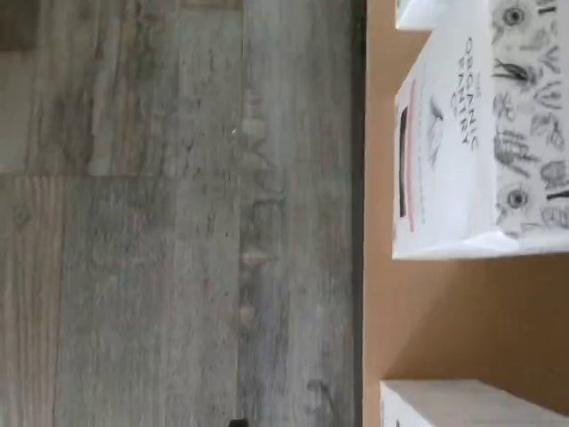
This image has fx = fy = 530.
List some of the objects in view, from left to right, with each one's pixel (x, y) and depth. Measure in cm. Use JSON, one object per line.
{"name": "white cardboard box", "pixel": [404, 403], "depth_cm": 28.9}
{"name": "white cardboard box", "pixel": [482, 150], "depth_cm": 21.0}
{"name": "brown cardboard box", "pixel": [504, 324], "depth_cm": 37.0}

